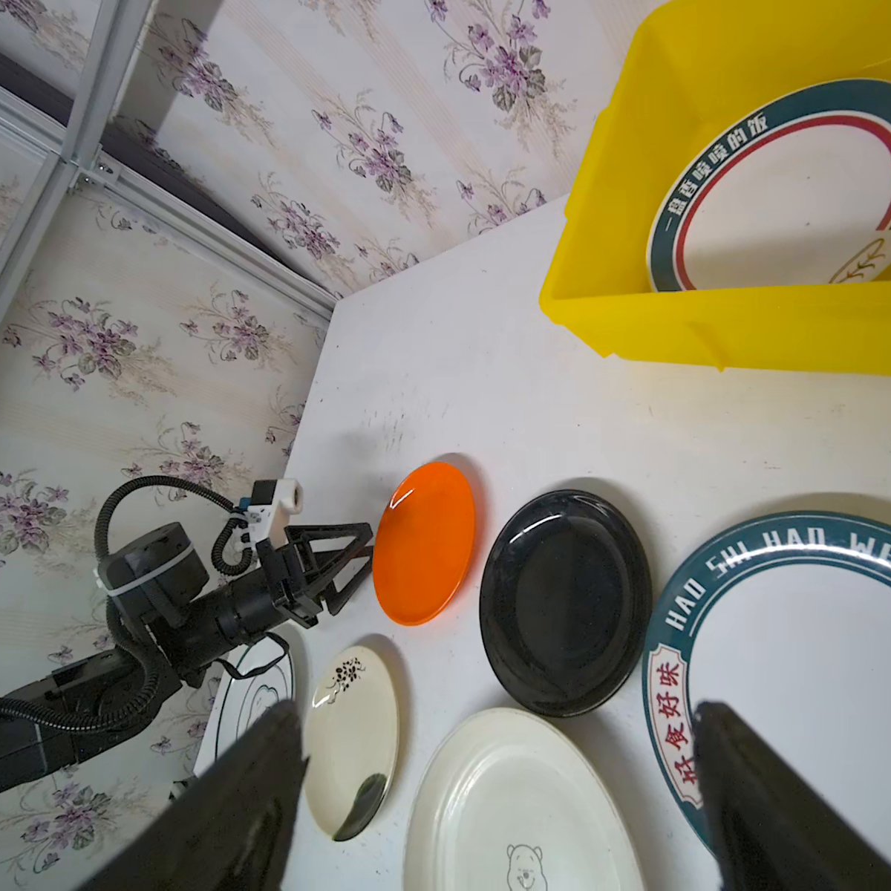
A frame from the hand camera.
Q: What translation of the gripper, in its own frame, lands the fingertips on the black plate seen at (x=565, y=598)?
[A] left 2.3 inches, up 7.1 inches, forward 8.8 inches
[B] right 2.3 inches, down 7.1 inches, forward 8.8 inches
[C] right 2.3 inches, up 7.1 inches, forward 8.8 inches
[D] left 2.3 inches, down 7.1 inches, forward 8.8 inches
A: [B]
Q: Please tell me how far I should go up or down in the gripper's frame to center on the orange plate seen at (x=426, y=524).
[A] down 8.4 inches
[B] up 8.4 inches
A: [A]
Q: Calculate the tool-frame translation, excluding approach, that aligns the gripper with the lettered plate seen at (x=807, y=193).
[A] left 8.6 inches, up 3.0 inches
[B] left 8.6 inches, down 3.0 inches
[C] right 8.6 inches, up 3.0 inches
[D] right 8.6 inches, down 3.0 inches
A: [C]
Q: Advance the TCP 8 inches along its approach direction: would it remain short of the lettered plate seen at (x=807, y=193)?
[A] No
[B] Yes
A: [B]
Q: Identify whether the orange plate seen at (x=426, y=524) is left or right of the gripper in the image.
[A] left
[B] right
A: [A]
